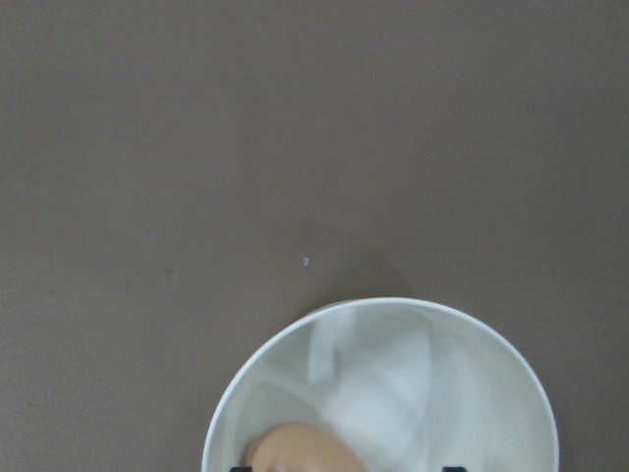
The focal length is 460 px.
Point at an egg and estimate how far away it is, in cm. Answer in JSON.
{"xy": [306, 447], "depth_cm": 19.1}
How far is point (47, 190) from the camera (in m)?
0.18
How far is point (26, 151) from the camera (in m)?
0.18
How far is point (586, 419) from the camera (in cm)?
20.7
